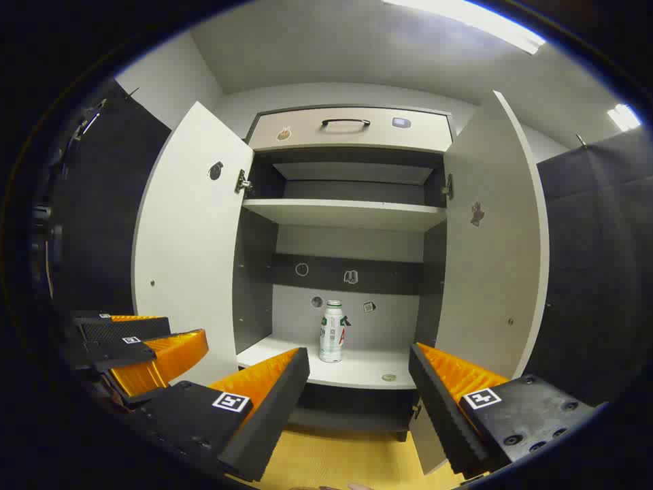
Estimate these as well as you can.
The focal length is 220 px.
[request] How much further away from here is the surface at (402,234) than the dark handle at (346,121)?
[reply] 206 mm.
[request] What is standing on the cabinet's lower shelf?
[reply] A white bottle with green and red markings
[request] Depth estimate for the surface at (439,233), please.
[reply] 497 mm.
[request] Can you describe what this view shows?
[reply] A robot's gripper with orange and black fingers faces an open cabinet with pale doors and a dark interior. There are small stickers on the doors, the drawer and the back panel. Dark panels stand on both sides of the room, and the floor is yellowish.
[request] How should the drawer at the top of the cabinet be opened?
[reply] Grip its handle in the middle and pull it straight outward.
